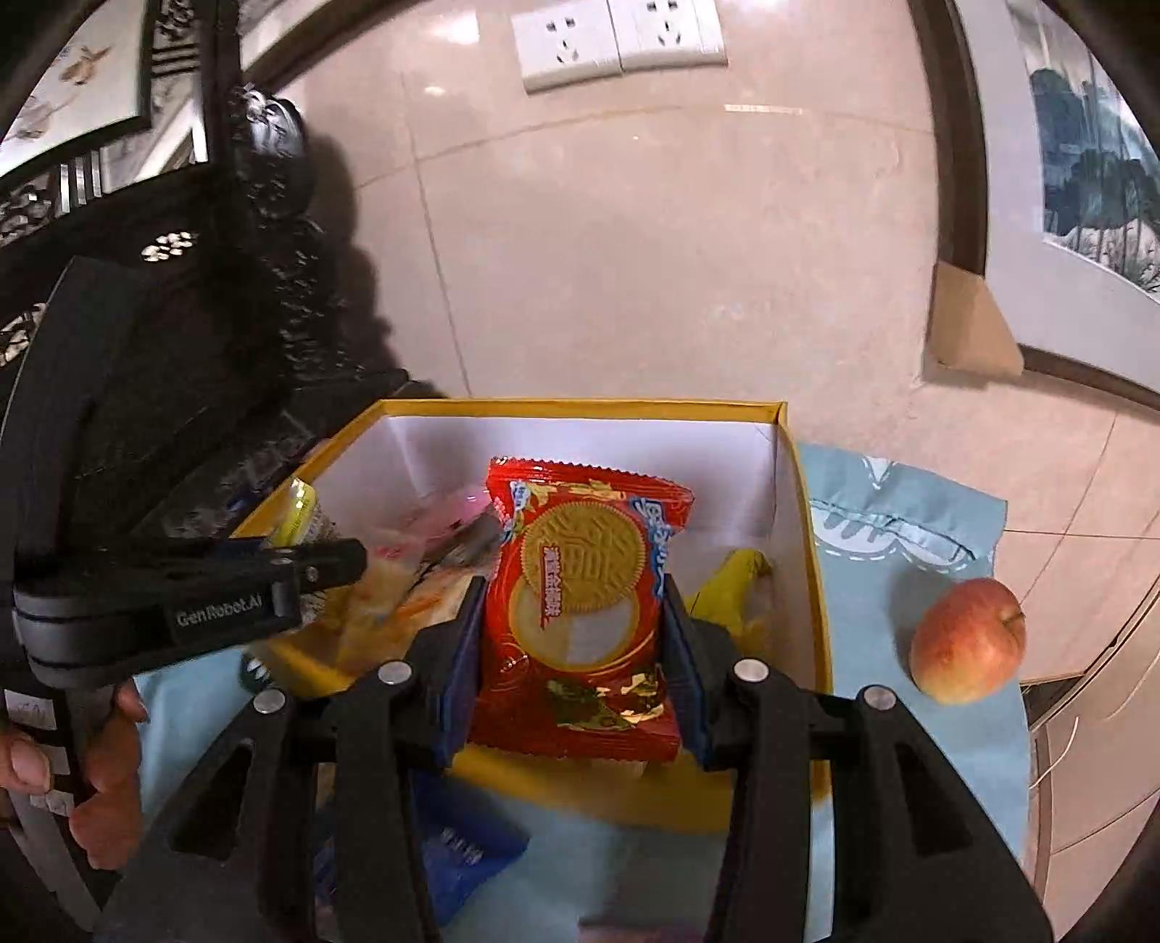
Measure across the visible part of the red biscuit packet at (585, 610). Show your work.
True span: about 4.2 cm
Edge pixels: (485, 604), (659, 615)
Span in pixels = sqrt((659 - 485)^2 + (615 - 604)^2) = 174 px
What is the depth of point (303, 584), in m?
0.13
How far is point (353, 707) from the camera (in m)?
0.06
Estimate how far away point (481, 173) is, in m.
0.34
